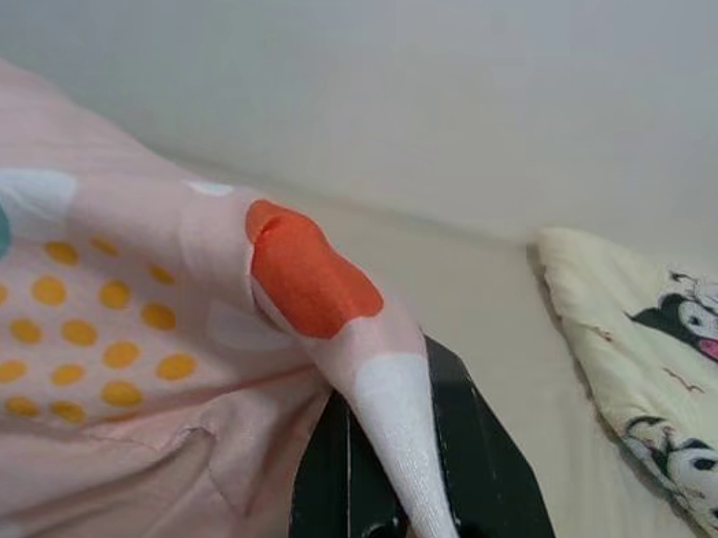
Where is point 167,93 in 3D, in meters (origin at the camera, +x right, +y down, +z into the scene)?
(-0.308, -0.282, 0.893)

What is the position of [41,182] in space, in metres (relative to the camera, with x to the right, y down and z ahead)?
(-0.065, -0.018, 0.112)

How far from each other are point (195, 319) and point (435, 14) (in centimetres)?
82.5

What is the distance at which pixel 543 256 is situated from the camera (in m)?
0.980

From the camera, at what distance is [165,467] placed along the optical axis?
11.3 centimetres

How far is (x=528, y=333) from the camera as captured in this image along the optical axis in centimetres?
83.4

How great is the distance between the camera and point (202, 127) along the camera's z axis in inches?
36.37

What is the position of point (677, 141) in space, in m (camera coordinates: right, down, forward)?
(0.512, -0.205, 0.899)

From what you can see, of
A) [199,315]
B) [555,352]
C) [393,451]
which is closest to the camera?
[393,451]

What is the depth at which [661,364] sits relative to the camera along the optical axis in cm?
77.2

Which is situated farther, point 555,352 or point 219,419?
point 555,352

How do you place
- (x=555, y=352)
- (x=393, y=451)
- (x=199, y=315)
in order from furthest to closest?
(x=555, y=352) > (x=199, y=315) > (x=393, y=451)

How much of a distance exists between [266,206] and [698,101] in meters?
0.976

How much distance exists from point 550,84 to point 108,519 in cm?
88.8

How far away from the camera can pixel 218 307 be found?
10.0cm

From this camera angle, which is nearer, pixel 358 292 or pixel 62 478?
pixel 358 292

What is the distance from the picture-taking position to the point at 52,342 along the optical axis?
116 mm

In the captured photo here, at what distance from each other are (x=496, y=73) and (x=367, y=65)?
0.648 ft

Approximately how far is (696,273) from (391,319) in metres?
1.121

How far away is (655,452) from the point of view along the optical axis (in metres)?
0.651

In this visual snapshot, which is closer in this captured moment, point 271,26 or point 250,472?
point 250,472

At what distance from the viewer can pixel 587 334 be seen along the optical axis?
2.657 ft

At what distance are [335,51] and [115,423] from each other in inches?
32.09
